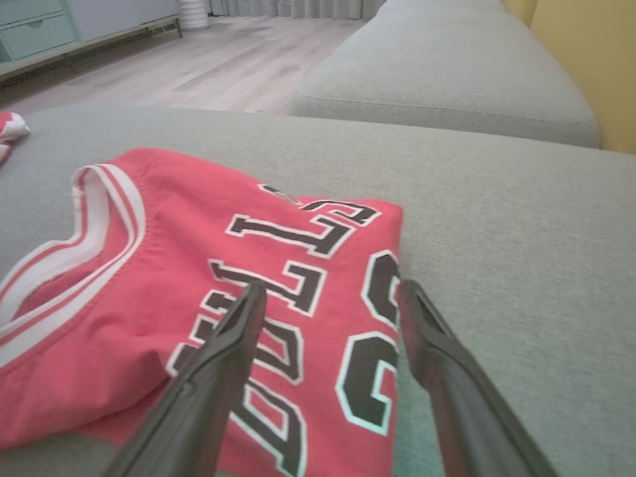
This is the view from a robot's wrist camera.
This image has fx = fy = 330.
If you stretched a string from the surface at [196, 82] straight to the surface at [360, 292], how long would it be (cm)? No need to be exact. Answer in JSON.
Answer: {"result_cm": 207}
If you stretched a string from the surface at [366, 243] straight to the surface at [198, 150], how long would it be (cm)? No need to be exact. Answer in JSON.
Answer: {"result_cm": 25}
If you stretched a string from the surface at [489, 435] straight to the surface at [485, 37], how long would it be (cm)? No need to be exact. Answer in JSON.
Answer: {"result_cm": 104}
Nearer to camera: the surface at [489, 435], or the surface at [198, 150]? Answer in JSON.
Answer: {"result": "surface at [489, 435]"}
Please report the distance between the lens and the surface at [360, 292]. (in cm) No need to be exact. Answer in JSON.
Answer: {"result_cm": 15}
